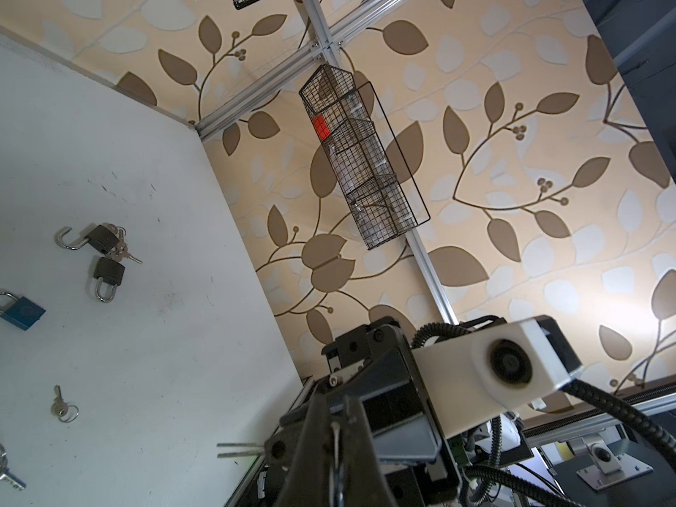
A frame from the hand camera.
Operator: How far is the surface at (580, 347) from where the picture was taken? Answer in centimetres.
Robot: Approx. 64.6cm
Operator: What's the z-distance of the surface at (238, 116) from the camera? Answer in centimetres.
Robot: Approx. 80.5cm
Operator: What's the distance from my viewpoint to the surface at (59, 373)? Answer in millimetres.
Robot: Approx. 306mm
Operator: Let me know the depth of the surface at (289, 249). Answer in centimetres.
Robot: Approx. 80.1cm
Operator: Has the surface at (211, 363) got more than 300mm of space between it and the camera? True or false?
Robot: True
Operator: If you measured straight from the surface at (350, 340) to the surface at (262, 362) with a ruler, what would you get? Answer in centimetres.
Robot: Approx. 47.6cm
